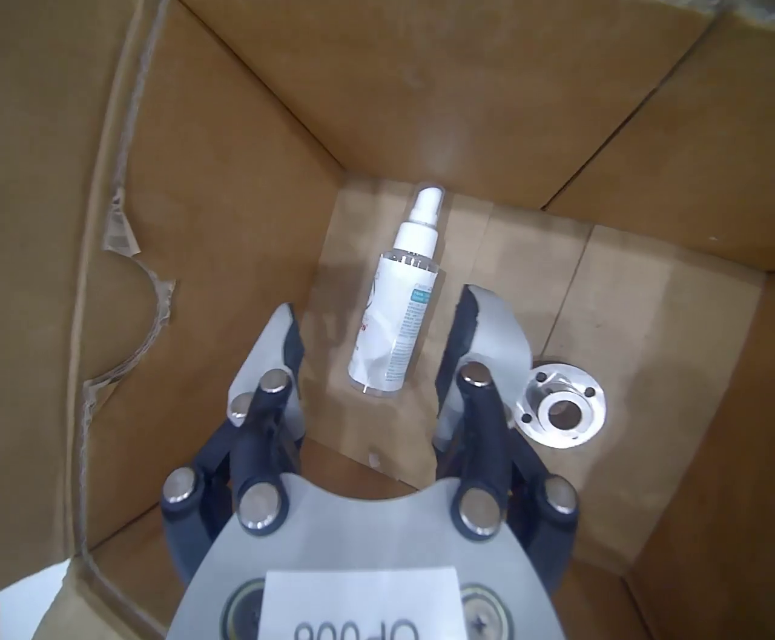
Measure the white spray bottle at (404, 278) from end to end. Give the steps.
Real size ~ 13.9 cm
Opposite edges: (371, 394), (431, 187)
Apparent size = sqrt((431 - 371)**2 + (394 - 187)**2) = 216 px
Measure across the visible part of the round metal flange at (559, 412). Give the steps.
Real size ~ 5.5 cm
Opposite edges: (545, 445), (579, 368)
Apparent size = sqrt((579 - 545)**2 + (445 - 368)**2) = 84 px
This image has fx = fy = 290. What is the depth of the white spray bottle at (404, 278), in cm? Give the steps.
Distance = focal length * real size / apparent size = 290 * 13.9 / 216 = 18.7 cm
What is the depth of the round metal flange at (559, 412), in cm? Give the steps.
Distance = focal length * real size / apparent size = 290 * 5.5 / 84 = 19.0 cm
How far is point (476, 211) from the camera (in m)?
0.197
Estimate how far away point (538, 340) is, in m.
0.191
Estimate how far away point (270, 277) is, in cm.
18.4
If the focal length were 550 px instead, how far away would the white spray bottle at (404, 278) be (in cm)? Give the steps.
Distance = focal length * real size / apparent size = 550 * 13.9 / 216 = 35.4 cm
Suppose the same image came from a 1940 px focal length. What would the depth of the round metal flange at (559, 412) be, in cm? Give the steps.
Distance = focal length * real size / apparent size = 1940 * 5.5 / 84 = 127.0 cm
